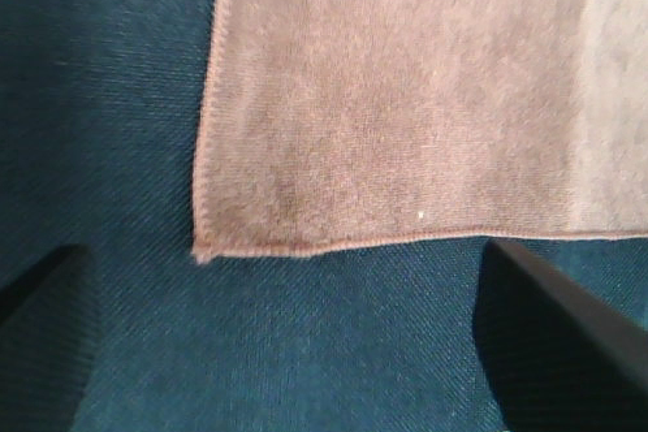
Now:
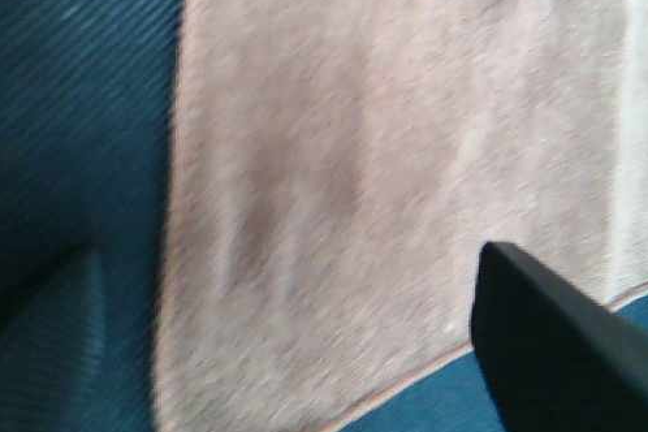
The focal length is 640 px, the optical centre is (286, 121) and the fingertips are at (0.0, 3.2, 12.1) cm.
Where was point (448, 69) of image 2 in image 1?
[421, 16]
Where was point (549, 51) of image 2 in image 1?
[513, 18]
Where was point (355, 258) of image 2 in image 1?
[342, 141]
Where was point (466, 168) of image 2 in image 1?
[437, 95]
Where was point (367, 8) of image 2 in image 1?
out of view
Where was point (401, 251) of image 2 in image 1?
[379, 144]
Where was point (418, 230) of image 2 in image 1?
[393, 131]
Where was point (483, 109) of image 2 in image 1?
[452, 52]
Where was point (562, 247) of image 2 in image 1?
[526, 176]
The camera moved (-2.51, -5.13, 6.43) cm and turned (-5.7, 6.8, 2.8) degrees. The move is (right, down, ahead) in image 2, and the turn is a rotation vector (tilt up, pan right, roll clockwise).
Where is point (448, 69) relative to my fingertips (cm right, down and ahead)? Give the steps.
In image 1: (421, 16)
Lens distortion: small
With the camera's turn undone = (421, 16) rotated by (5.7, -6.8, -2.8) degrees = (338, -53)
Shift in y = -53 - 69 = -122 px
Pixels from centre = -53 - 121 = -174 px
Depth = (focal length * move down - pixels from centre * move ahead) / shift = (640 * (-5.13) - (-174) * 6.43) / (-122) = (-3283.2 - (-1118.82)) / (-122) = -2164.38 / (-122) = 17.7 cm
Right of the camera = (x - centre x) * depth / focal length = (448 - 286) * 17.7 / 640 = 4.5 cm
Down from the camera = (y - centre y) * depth / focal length = (69 - 121) * 17.7 / 640 = -1.4 cm
From the fingertips = (right, down, depth) - fingertips = (4.5, -1.4, 17.7) - (0.0, 3.2, 12.1) = (4.5, -4.6, 5.6) cm
If I closed now, would that point be between the fingertips? no
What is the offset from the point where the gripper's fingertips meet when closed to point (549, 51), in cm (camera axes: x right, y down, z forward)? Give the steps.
In image 1: (513, 18)
Lens distortion: small
With the camera's turn undone = (513, 18) rotated by (5.7, -6.8, -2.8) degrees = (428, -53)
Shift in x = 428 - 549 = -121 px
Pixels from centre = 428 - 286 = 142 px
Depth = (focal length * move right - pixels from centre * move ahead) / shift = (640 * (-2.51) - 142 * 6.43) / (-121) = (-1606.4 - 913.06) / (-121) = -2519.46 / (-121) = 20.8 cm
Right of the camera = (x - centre x) * depth / focal length = (549 - 286) * 20.8 / 640 = 8.5 cm
Down from the camera = (y - centre y) * depth / focal length = (51 - 121) * 20.8 / 640 = -2.3 cm
From the fingertips = (right, down, depth) - fingertips = (8.5, -2.3, 20.8) - (0.0, 3.2, 12.1) = (8.5, -5.5, 8.7) cm
If I closed now, would that point be between the fingertips? no
